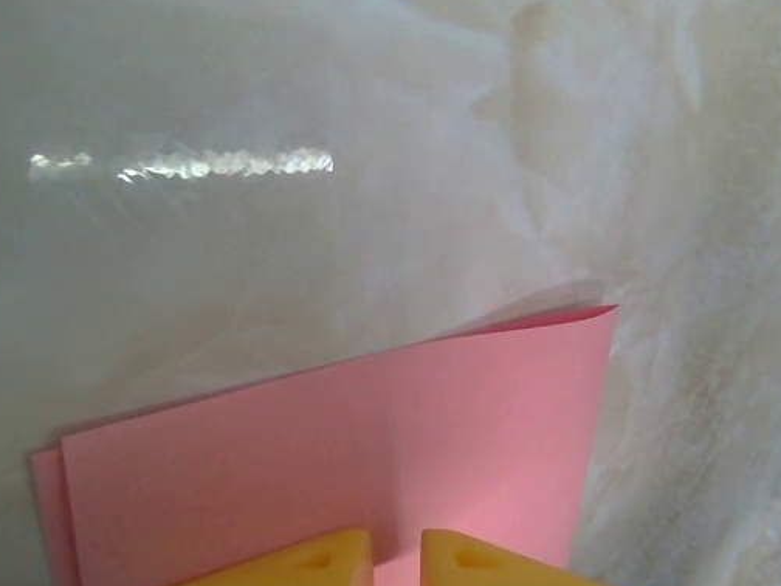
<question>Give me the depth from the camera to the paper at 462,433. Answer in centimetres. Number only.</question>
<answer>9.9</answer>
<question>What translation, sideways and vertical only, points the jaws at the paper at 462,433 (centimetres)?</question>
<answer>right: 1.1, up: 1.4</answer>
